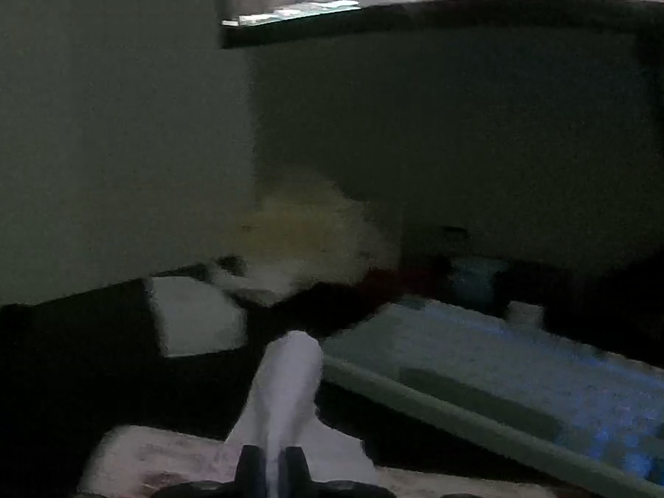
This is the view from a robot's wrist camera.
Q1. Is it the keyboard @ (654, 440) or the paper @ (195, 317) that's farther from the camera?
A1. The paper.

Q2. For my lab report, what is the width of the paper @ (195, 317) (inches)?
A2. About 2.9 inches.

